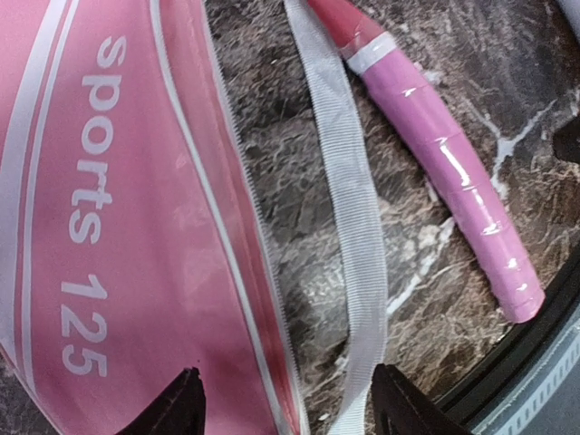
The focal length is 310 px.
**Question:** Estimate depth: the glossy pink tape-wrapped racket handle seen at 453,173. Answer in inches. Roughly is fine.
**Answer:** 5

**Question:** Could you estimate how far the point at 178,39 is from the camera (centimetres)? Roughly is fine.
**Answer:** 11

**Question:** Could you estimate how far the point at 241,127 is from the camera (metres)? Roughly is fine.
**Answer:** 0.12

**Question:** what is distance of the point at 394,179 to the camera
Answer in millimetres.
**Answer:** 137

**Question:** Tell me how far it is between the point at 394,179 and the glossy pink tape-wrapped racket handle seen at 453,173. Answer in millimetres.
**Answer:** 28

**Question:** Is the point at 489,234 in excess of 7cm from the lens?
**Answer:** Yes.

